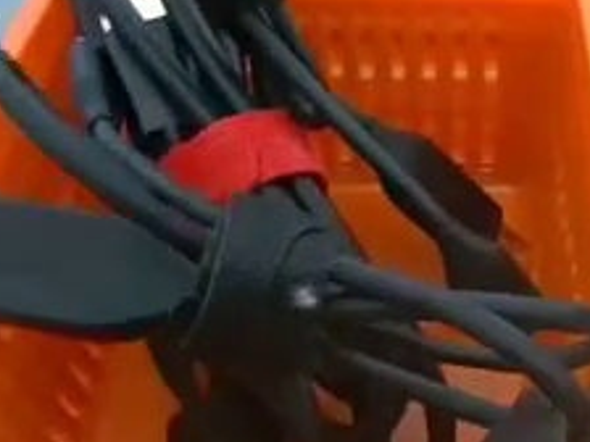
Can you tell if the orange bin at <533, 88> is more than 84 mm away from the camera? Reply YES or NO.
YES

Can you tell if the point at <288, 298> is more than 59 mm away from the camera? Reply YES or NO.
YES

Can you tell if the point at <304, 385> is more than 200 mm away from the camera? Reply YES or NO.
NO

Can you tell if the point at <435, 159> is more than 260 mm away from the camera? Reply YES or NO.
NO

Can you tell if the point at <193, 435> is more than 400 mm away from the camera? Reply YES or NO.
NO

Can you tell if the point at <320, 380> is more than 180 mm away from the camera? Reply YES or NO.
NO

